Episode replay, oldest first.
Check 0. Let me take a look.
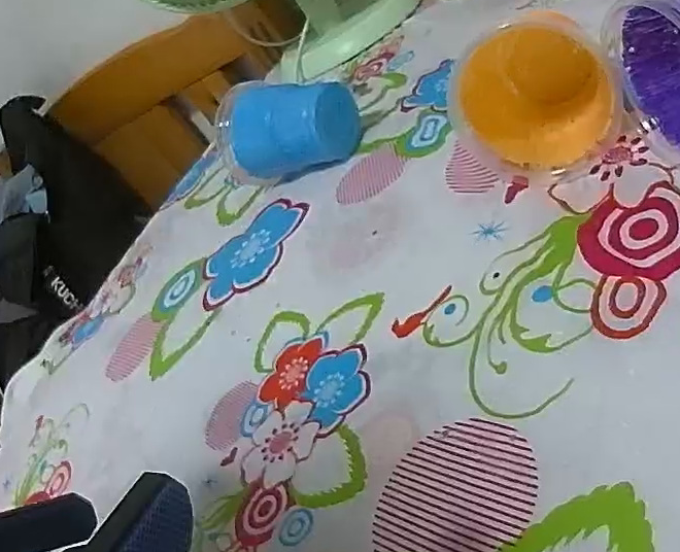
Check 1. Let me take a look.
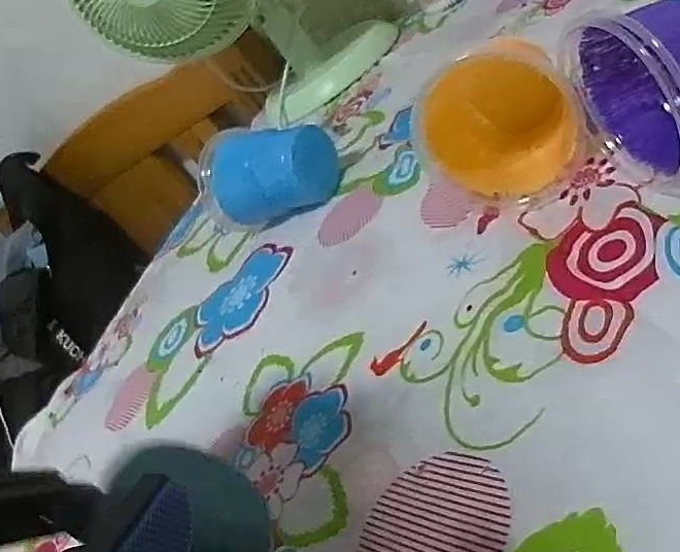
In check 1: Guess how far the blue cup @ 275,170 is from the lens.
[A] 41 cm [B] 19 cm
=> [A] 41 cm
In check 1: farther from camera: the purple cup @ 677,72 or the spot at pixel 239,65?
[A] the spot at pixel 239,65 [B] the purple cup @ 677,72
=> [A] the spot at pixel 239,65
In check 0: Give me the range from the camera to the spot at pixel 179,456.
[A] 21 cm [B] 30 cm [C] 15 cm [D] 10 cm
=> [B] 30 cm
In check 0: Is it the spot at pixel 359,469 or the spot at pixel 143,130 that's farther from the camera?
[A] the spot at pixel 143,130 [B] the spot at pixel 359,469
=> [A] the spot at pixel 143,130
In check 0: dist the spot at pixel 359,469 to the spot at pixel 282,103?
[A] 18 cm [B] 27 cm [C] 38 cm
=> [B] 27 cm
